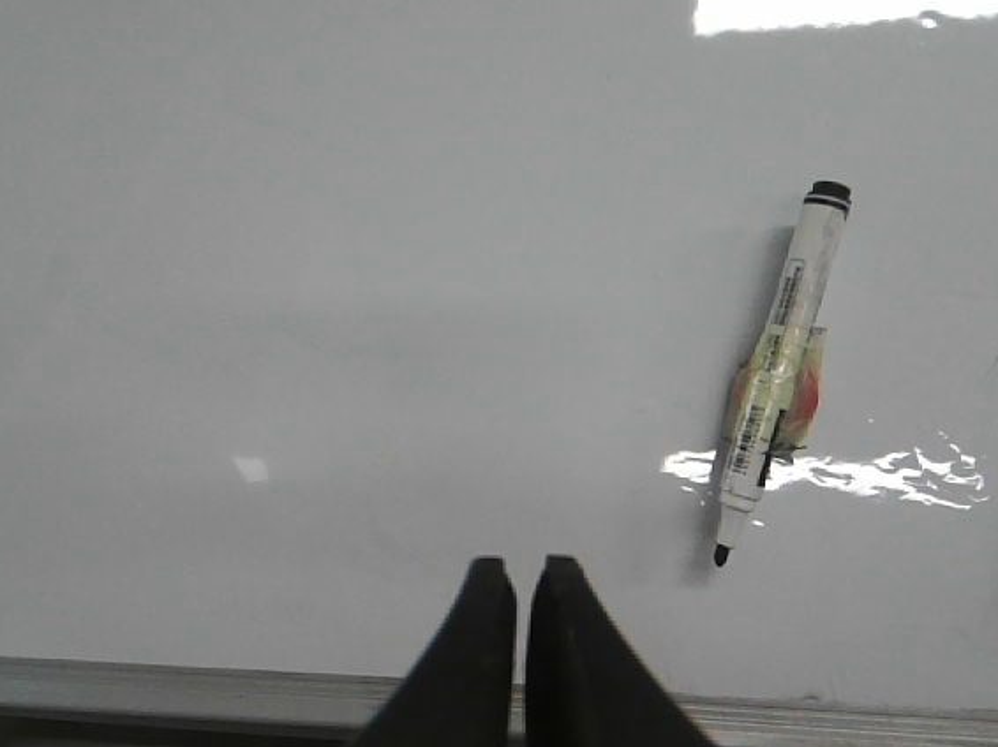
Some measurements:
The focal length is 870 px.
Does a 4cm opening suffice to grasp the white marker across its width?
1: No 2: Yes

2

I'm curious how long the white marker is.
1: 13cm 2: 25cm

1

Work out how far the white marker is from the camera's viewpoint.
1: 14cm 2: 30cm 3: 7cm 4: 3cm

2

What depth does the camera see the whiteboard at?
1: 4cm 2: 16cm 3: 34cm 4: 8cm

3

